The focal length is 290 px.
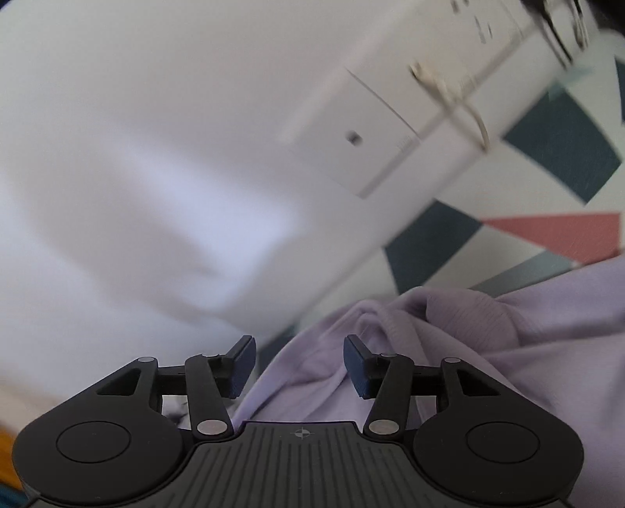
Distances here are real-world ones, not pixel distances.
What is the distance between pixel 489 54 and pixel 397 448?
0.847 ft

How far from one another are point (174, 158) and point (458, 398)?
227 millimetres

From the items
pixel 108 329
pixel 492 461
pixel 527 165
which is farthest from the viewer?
pixel 108 329

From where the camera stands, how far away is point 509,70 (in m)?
0.150

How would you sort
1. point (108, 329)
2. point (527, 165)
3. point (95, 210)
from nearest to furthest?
point (527, 165) → point (95, 210) → point (108, 329)

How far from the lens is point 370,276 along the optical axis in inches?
12.04

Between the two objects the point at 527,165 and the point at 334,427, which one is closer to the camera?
the point at 334,427

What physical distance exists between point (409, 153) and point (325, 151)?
67 millimetres

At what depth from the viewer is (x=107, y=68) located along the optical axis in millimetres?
141

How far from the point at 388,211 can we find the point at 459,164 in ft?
0.267

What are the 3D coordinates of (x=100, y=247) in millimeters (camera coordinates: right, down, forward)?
(-201, -21, 249)

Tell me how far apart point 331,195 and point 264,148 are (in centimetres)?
6.7

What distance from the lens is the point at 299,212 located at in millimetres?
242

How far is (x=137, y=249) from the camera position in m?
0.254

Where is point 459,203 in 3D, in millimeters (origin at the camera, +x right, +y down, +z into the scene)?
(153, -62, 243)

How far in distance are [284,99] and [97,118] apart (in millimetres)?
148

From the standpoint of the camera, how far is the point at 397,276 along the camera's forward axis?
278 mm

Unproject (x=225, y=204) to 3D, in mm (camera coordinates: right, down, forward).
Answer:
(-60, -52, 232)

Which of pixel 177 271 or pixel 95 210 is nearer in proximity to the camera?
pixel 95 210

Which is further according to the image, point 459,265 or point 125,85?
point 459,265

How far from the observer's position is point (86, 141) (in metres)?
0.176

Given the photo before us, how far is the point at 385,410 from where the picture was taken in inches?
2.42

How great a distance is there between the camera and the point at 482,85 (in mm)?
164
